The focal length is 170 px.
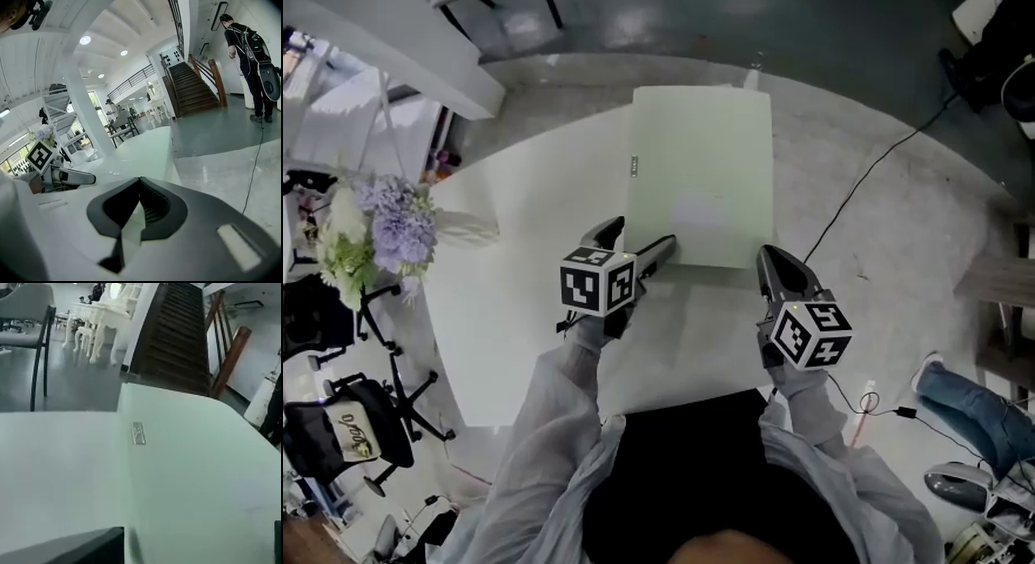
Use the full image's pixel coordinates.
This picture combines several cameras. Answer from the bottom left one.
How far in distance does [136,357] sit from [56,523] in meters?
2.473

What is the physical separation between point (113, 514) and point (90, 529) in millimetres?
26

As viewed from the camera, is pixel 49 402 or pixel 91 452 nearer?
pixel 91 452

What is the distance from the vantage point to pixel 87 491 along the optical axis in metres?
0.169

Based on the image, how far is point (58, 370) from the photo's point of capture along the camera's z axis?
1.896 m

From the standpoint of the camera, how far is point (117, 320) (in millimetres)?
2321

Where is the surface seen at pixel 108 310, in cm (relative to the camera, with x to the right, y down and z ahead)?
(-49.8, -148.4, 215.8)

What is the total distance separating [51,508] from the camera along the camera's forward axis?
14.5 cm

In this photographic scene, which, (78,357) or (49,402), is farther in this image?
(78,357)

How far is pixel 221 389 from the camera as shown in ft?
8.364

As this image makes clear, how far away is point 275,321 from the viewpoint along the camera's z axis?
112.12 inches

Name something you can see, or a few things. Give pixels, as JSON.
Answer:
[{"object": "board", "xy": [193, 499]}]

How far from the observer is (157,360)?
109.63 inches

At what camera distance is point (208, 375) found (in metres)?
2.942

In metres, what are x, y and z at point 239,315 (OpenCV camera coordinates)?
(2.876, -3.670, 4.438)

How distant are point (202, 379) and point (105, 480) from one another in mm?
3004

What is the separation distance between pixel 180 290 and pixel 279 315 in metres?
2.888

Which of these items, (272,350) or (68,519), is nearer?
(68,519)
